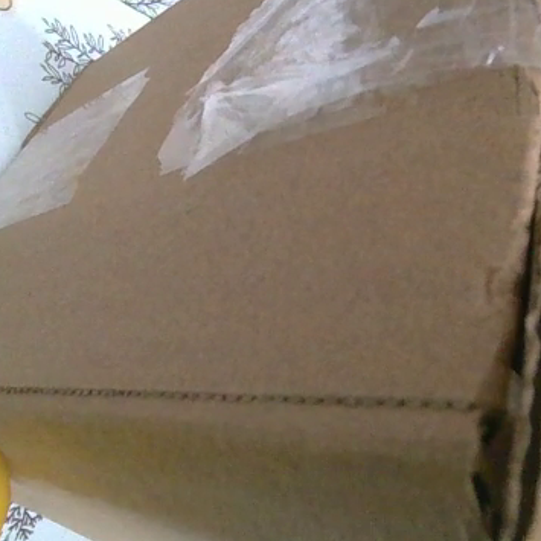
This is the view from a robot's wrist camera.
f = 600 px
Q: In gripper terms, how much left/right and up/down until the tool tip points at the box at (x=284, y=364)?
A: Left 0.1 in and up 1.4 in
